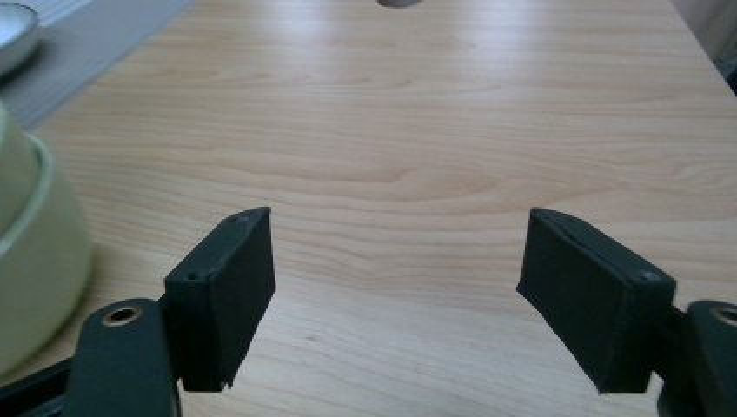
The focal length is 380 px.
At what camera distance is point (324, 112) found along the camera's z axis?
27.1 cm

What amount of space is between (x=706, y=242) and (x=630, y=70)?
0.156 m

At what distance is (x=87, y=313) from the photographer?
0.585ft

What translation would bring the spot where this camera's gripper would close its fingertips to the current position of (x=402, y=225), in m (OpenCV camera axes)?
(0.010, 0.000, 0.088)

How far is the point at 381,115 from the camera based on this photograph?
26.2 centimetres

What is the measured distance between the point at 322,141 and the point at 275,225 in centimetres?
7.2

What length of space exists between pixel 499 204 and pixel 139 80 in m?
0.312

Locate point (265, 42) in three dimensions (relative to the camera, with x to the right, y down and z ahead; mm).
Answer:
(-95, -156, 352)

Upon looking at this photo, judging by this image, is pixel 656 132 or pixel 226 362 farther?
pixel 656 132

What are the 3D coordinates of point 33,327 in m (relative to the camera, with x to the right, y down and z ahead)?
(-0.137, 0.049, 0.154)

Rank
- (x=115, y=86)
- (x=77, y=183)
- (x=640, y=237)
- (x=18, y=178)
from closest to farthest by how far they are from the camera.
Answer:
(x=18, y=178), (x=640, y=237), (x=77, y=183), (x=115, y=86)

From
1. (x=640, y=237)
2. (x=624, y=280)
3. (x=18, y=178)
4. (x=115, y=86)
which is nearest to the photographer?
(x=624, y=280)

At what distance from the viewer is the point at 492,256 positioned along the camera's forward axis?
0.184 meters

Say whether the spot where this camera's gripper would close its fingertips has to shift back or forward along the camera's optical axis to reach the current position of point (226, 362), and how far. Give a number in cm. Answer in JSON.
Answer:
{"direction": "back", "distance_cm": 4.0}

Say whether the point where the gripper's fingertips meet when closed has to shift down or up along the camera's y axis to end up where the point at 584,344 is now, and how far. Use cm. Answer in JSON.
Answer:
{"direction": "down", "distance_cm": 2.0}

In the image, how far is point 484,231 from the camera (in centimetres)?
19.4

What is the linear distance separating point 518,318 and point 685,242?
3.74 inches

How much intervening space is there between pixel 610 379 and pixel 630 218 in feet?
0.499

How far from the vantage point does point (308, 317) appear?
0.170 metres

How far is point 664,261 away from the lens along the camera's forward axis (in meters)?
0.175

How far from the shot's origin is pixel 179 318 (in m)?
0.069

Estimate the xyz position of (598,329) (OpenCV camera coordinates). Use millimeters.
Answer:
(46, 24, 74)

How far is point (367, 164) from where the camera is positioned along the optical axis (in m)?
0.232

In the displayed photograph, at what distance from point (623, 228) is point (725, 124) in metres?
0.119

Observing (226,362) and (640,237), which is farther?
(640,237)

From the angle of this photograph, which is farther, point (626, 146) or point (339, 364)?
point (626, 146)

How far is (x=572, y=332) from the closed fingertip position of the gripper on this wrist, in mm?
51
